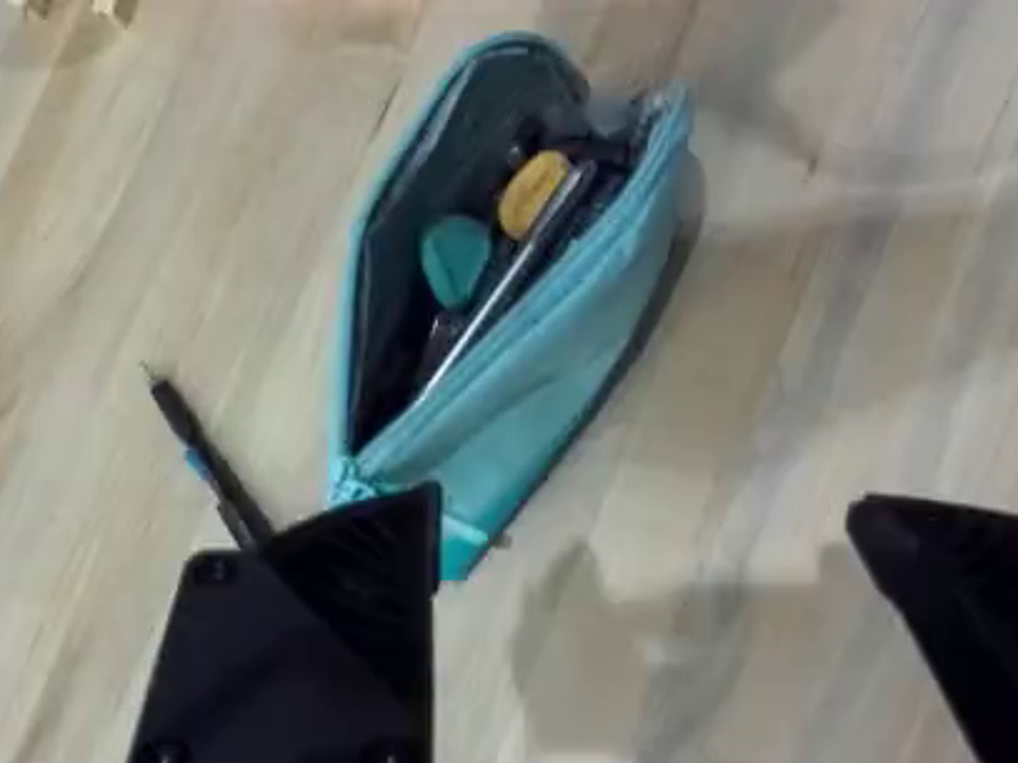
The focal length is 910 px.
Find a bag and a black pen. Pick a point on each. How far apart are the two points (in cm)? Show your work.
Bag: pixel (473, 436), depth ≈ 35.2 cm
Black pen: pixel (243, 521), depth ≈ 44.1 cm
Difference in the image plane ≈ 11.5 cm
Depth difference = 44.1 - 35.2 = 8.9 cm
Straight-line distance = sqrt(difference in the image plane^2 + depth difference^2) = sqrt(11.5^2 + 8.9^2) = 14.5 cm
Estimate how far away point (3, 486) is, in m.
0.503
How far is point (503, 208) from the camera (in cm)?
39.4
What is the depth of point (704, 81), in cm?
42.2
